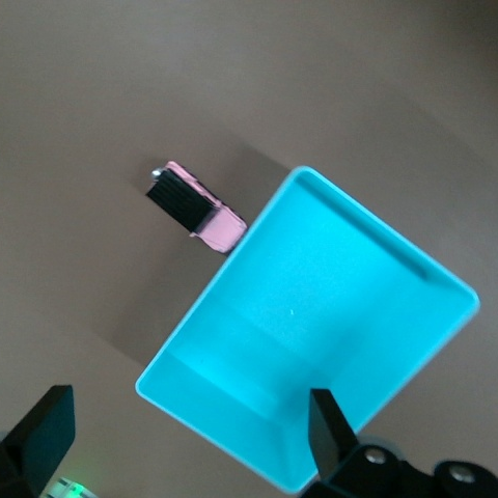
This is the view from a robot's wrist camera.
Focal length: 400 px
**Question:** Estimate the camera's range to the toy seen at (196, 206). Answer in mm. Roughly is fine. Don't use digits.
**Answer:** Four hundred sixty-five millimetres.

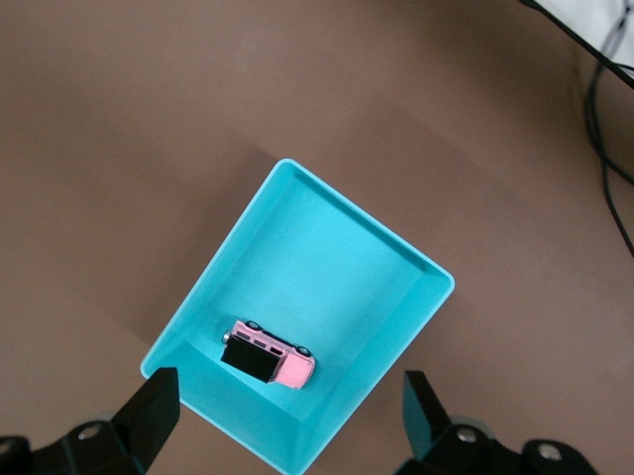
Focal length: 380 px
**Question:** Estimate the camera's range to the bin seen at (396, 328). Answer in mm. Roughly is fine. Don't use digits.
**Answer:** Four hundred eighty-six millimetres.

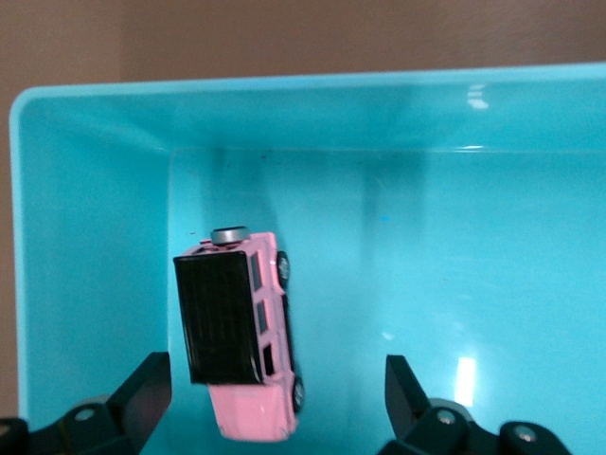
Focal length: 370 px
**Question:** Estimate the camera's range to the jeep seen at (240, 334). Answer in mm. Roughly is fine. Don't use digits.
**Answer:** One hundred ninety-one millimetres.

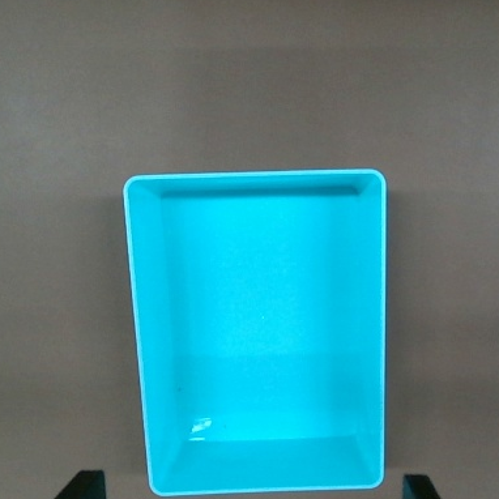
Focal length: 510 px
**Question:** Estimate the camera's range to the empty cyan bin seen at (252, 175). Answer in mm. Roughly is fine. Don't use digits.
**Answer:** Four hundred fifty-eight millimetres.

